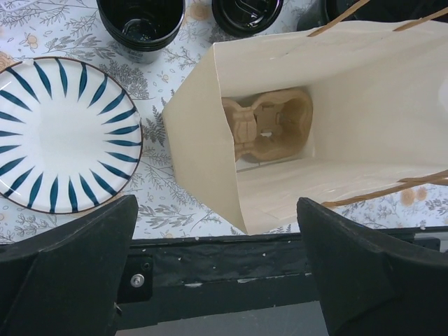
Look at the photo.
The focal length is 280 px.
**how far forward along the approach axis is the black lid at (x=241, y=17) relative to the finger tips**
12.3 inches.

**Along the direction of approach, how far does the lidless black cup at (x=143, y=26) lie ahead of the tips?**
11.9 inches.

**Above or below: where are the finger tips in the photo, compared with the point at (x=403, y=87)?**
Below.

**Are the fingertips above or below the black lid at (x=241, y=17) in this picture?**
Below.

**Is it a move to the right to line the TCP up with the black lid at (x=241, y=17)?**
Yes.

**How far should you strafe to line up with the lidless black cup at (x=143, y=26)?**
4.0 inches left.

